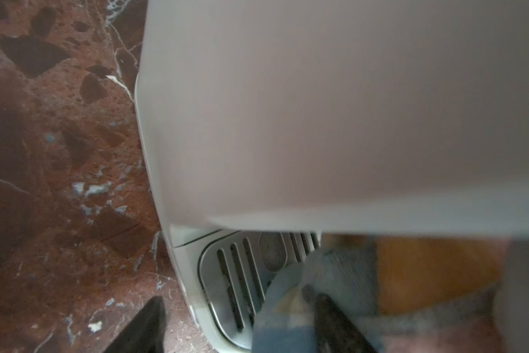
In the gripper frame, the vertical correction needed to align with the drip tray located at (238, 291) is 4 cm down.
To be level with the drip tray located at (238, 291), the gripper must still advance 4 cm.
